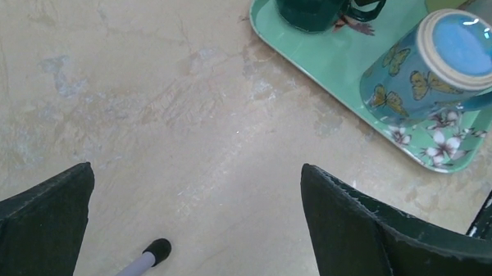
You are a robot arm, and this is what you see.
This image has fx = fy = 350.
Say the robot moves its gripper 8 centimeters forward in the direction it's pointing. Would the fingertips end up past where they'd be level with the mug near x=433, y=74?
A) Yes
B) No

B

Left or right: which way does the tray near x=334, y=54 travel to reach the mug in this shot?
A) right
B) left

A

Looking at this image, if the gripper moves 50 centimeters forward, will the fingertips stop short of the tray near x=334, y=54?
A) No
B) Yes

A

